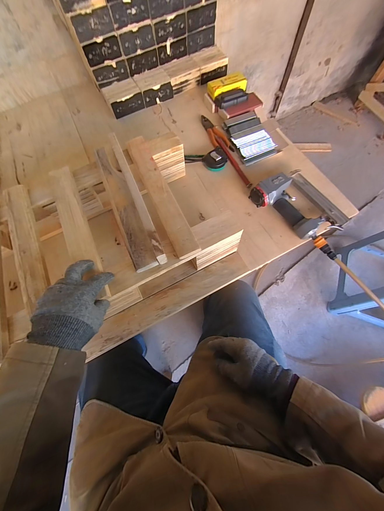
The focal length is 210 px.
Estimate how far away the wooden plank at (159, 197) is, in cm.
47.4
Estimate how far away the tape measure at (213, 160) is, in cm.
65.0
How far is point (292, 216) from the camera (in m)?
0.534
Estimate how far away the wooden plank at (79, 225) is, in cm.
44.1
